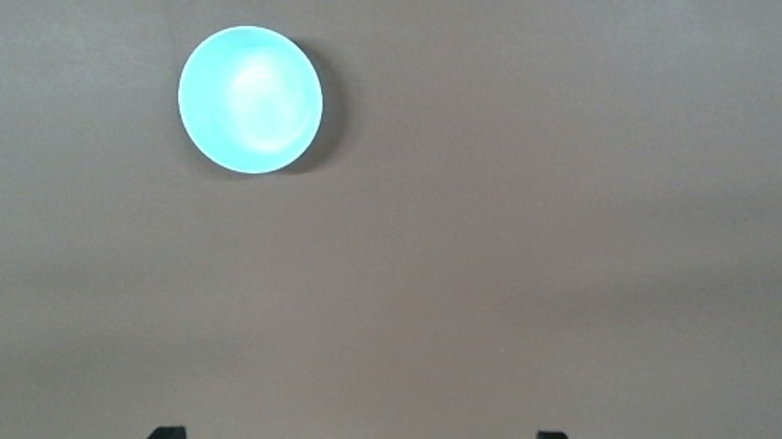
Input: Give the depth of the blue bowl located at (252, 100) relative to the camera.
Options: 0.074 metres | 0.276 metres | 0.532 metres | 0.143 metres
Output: 0.532 metres
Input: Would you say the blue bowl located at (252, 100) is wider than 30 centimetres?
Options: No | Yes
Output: No
